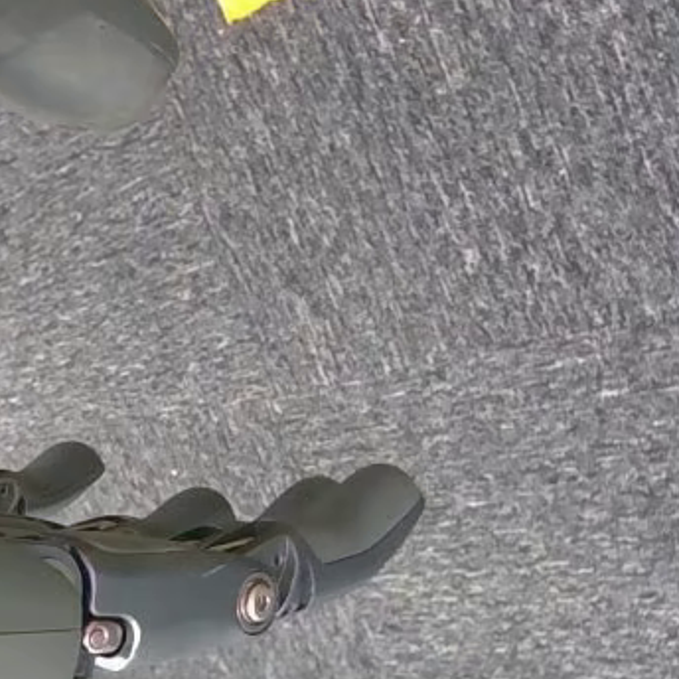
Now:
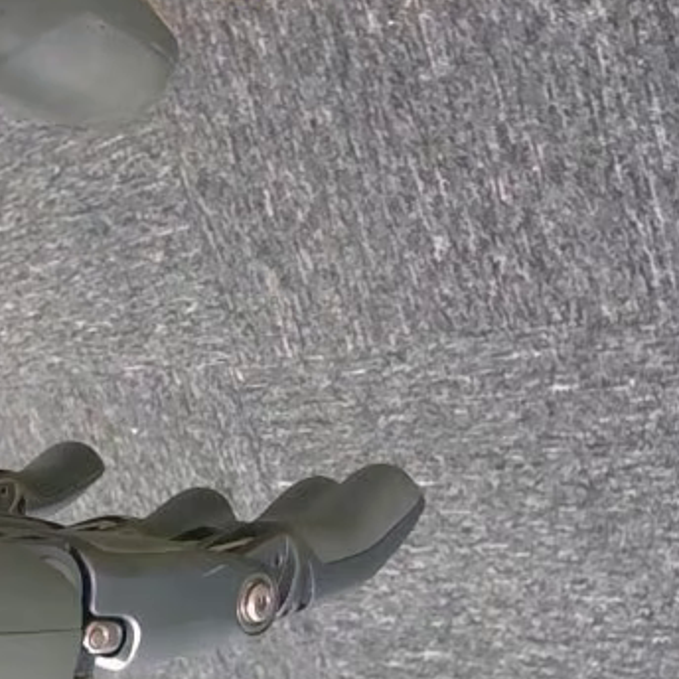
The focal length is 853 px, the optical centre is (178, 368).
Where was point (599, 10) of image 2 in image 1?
[612, 8]
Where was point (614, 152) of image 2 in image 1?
[643, 148]
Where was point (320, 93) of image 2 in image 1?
[337, 117]
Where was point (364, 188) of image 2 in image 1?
[388, 207]
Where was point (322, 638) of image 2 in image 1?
[382, 673]
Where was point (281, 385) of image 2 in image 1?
[320, 414]
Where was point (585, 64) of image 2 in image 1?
[603, 62]
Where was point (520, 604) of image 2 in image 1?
[587, 624]
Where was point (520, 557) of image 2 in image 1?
[582, 574]
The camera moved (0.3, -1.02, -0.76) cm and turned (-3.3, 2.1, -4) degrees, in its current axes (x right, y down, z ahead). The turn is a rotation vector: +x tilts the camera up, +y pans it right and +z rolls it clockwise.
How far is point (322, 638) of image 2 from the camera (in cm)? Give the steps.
Same point in image 1: (382, 673)
Lens distortion: small
With the camera's turn undone = (382, 673) rotated by (3.3, -2.1, 4) degrees = (326, 629)
Shift in y = 629 - 638 = -9 px, too small to triangulate
Depth by eye ≈ 87.1 cm
